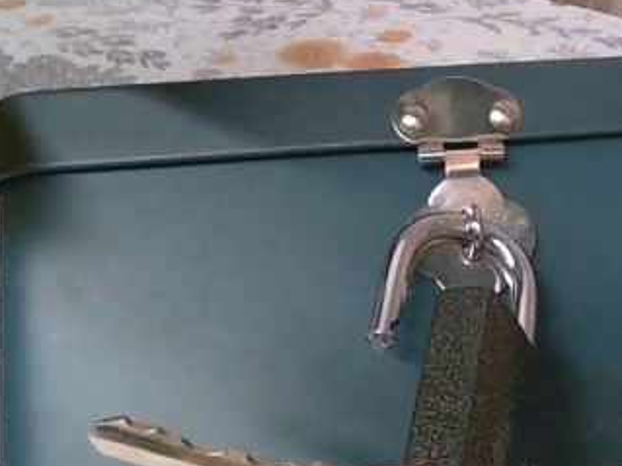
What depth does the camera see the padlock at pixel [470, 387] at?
9.2 centimetres.

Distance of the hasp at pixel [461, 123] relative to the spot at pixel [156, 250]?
5.9 centimetres.

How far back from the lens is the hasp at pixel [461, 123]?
13.9 centimetres.

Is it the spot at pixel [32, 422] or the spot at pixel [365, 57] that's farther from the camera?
The spot at pixel [365, 57].

